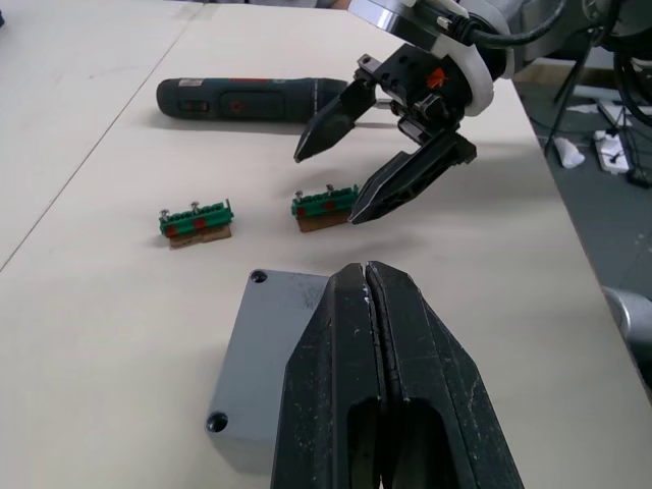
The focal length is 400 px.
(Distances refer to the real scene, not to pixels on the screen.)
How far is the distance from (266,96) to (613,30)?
0.809 ft

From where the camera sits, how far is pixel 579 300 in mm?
236

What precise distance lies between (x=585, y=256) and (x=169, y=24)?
1.768ft

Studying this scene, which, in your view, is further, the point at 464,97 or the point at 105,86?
the point at 105,86

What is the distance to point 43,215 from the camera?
0.28 meters

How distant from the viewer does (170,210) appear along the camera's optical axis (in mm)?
285

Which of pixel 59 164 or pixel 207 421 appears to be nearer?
pixel 207 421

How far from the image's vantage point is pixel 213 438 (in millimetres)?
136

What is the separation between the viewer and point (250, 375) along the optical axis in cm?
14.9

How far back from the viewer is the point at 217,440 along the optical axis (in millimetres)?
137

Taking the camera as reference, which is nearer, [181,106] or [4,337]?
[4,337]

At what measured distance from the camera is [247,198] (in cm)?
29.3

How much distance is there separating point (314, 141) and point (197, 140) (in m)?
0.12

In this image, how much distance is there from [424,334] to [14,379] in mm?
227

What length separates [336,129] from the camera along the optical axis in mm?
285

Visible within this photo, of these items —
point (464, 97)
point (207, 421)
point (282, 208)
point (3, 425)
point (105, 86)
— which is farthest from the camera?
point (105, 86)

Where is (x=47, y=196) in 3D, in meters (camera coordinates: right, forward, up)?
(-0.208, 0.295, 0.034)

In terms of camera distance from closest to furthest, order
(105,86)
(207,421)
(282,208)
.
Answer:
(207,421), (282,208), (105,86)

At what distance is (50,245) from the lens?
26.3 cm

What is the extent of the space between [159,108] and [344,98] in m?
0.20

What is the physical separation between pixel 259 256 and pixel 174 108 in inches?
6.77

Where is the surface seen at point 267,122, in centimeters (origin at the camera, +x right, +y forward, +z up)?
(-5.2, 35.9, 10.7)

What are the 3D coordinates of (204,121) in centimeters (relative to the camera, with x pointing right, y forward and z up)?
(-10.9, 35.7, 10.8)
